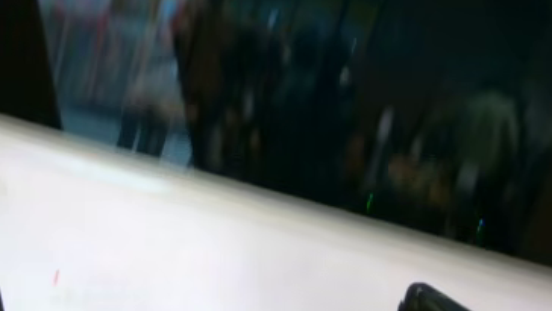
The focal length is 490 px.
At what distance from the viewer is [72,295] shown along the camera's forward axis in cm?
73.2

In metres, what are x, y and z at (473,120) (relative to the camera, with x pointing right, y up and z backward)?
(0.278, 0.051, -0.753)

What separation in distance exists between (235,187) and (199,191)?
5.8 cm

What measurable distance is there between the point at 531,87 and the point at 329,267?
1.252 feet

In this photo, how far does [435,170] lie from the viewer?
0.767 meters

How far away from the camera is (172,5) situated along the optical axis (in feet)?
2.212

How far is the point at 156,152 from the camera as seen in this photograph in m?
0.724

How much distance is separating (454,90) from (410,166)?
0.405 ft

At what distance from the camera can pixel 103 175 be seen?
691mm

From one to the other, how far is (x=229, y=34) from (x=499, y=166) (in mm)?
437

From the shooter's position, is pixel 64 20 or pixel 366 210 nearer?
pixel 64 20

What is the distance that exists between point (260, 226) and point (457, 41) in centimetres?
37.9

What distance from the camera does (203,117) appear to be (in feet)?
2.354

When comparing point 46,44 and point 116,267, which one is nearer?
point 46,44

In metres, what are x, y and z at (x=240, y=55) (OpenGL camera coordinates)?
(-0.052, 0.143, -0.700)

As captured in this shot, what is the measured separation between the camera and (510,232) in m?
0.801

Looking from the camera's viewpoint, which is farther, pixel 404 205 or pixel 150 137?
pixel 404 205

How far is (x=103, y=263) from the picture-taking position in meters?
0.723

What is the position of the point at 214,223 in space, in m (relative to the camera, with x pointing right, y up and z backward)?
(-0.092, -0.100, -0.721)

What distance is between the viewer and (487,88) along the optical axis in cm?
74.3

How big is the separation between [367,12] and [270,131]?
21.2 cm
